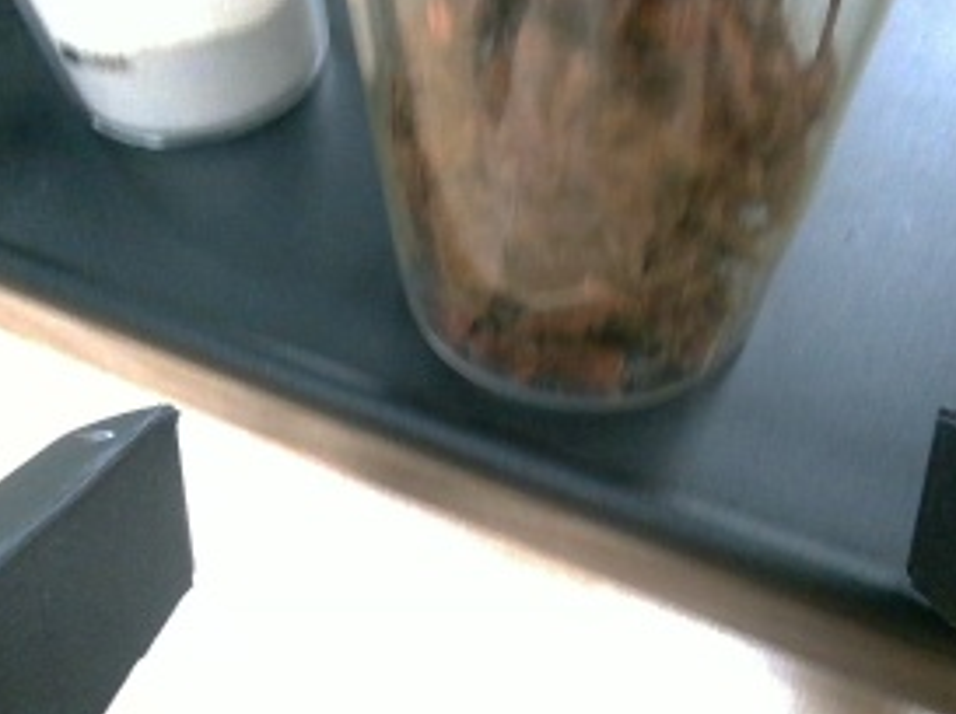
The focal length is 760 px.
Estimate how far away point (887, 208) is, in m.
0.141
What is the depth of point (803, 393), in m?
0.121
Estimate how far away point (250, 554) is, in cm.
11.8
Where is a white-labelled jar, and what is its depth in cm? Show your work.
Pixel: (183, 40)
Edges: (47, 54), (323, 54)
Span in the image = 323 - 47 = 276 px
True span ≈ 5.4 cm
Distance from the camera = focal length · true span / span in the image = 760 · 5.4 / 276 = 14.9 cm
